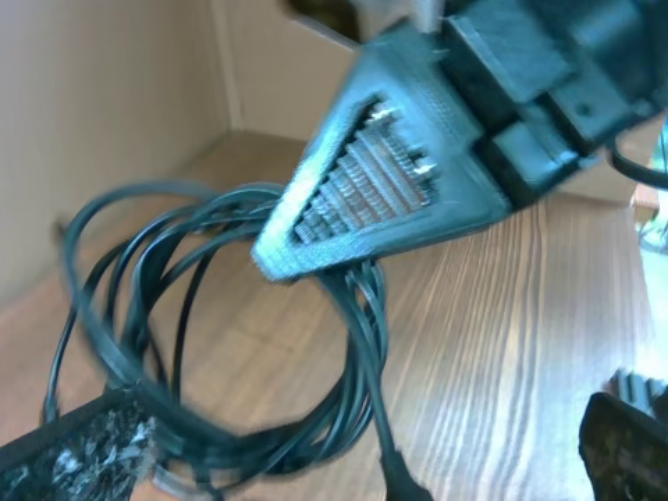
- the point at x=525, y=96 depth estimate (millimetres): 110
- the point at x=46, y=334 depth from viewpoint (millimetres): 571
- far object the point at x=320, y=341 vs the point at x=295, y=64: point at x=295, y=64
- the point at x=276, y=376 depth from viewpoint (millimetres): 513
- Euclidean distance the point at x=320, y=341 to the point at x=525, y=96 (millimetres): 468
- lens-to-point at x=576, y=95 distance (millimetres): 110
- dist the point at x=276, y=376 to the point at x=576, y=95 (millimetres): 460
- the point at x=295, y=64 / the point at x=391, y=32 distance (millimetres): 772
